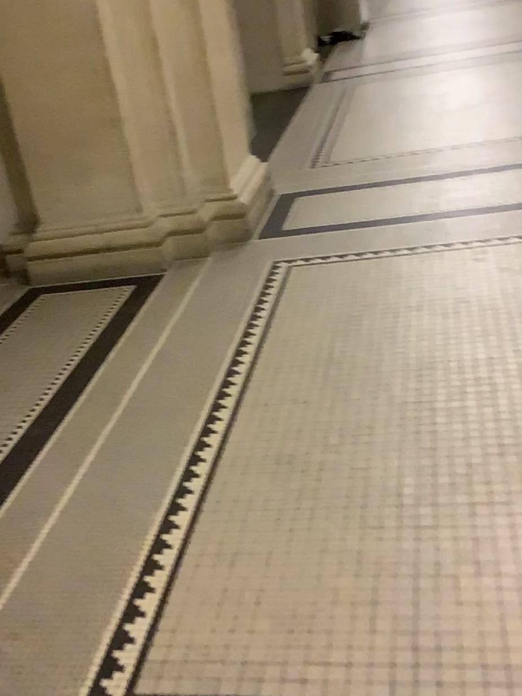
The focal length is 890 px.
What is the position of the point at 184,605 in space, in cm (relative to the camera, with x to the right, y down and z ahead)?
(-18, 60, 207)

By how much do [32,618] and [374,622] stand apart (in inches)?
31.7

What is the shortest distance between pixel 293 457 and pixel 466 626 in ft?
2.67

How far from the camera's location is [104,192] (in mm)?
4287

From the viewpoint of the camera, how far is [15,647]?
2.02m

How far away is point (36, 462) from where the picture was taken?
9.13 feet

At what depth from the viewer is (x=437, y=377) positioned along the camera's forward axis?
113 inches

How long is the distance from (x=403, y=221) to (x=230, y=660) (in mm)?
2869

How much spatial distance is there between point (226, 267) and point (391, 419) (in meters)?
1.70

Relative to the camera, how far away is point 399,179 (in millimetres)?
4914

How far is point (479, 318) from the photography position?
3.22 metres

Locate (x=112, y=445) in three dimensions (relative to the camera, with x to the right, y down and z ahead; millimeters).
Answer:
(-468, 306, 2800)

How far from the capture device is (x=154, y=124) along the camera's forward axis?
4.28 metres

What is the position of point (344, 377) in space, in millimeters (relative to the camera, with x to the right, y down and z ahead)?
(276, 98, 2964)

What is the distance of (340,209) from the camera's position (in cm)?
464

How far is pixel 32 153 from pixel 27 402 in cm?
157

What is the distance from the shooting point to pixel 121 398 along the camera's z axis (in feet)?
10.1
